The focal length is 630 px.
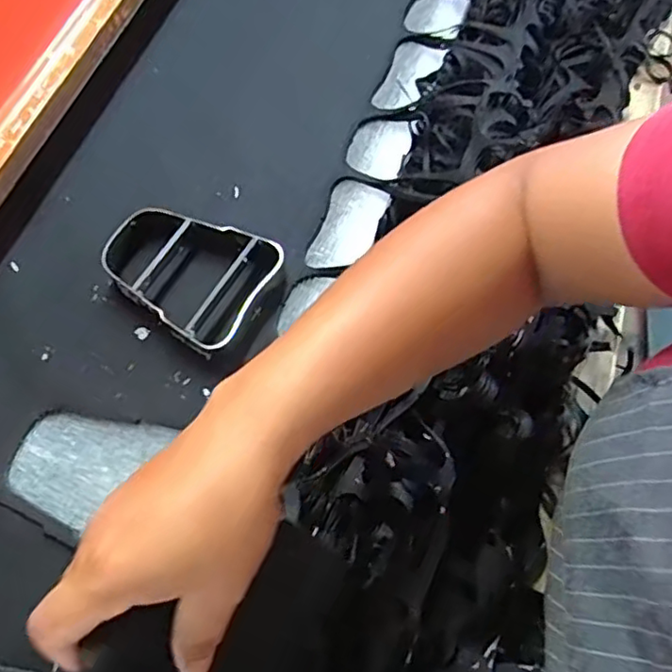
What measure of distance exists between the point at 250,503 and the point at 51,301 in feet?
1.109

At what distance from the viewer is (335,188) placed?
1.895 feet

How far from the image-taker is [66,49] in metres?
0.545

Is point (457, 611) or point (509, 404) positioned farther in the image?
point (509, 404)

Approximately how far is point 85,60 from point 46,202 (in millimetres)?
128

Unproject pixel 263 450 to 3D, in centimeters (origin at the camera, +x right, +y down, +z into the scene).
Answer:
(-3.1, 5.0, 27.4)

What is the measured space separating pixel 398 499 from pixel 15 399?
0.307m

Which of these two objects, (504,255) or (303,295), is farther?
(303,295)

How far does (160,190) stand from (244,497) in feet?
1.265

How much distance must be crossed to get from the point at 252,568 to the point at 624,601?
160 mm

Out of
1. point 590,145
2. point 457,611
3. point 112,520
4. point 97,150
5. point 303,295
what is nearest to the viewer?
point 112,520

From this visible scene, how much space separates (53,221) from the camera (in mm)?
560

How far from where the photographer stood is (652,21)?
1.992 feet

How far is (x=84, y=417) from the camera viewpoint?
491mm

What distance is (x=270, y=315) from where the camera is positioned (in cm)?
51.8

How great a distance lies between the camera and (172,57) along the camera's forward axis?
0.630 meters

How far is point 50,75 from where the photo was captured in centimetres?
53.6

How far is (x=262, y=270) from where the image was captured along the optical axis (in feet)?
1.644

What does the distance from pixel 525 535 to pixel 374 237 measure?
27.6cm

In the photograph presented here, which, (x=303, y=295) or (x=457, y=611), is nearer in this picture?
(x=457, y=611)

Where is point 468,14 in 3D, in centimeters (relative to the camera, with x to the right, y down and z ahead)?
(13.7, -33.1, 63.6)

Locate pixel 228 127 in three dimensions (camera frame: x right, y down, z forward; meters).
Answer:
(-0.102, -0.199, 0.602)

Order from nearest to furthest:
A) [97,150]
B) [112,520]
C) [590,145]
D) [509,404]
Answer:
1. [112,520]
2. [590,145]
3. [509,404]
4. [97,150]
